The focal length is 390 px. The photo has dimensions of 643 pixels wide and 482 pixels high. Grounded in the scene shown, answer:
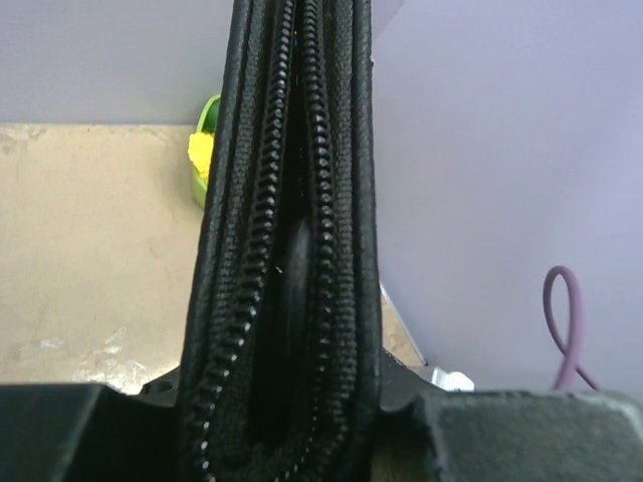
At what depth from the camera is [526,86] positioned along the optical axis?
67.0 cm

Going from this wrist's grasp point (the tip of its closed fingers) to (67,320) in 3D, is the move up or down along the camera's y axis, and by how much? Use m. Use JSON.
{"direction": "down", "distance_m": 0.078}

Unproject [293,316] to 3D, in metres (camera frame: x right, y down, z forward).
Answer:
(-0.007, 0.014, 0.077)

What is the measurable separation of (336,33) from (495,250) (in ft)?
2.45

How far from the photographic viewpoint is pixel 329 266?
0.07 m

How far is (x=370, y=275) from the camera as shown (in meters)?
0.07

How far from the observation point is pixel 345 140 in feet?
0.26

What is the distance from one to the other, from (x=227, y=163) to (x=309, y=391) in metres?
0.05

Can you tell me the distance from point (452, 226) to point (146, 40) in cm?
64.4

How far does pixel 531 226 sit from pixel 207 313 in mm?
746

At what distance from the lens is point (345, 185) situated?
77mm

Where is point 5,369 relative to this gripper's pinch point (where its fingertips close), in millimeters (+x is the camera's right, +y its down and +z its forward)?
(-374, 123, 310)

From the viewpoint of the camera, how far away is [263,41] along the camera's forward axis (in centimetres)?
8.6

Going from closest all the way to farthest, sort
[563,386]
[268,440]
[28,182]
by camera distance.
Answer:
[268,440] < [28,182] < [563,386]

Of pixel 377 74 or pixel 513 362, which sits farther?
pixel 377 74

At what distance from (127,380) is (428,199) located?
64.4 cm

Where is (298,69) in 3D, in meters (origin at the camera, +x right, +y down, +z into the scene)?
(-0.006, -0.039, 0.087)

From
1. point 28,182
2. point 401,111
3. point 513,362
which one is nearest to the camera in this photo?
point 28,182

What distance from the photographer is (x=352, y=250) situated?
0.241 feet

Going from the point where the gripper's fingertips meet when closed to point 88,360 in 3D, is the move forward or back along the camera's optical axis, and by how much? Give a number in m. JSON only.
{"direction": "forward", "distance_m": 0.361}

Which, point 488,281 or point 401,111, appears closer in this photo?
point 488,281

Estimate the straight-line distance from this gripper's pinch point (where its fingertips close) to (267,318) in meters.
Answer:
0.07

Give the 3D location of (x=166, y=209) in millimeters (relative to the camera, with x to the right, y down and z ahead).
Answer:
(-282, -61, 681)

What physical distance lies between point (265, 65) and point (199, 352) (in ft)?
0.20

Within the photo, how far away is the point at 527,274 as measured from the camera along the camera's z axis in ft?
2.38

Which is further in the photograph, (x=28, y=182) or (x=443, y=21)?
(x=443, y=21)

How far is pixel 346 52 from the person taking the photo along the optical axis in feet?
0.28
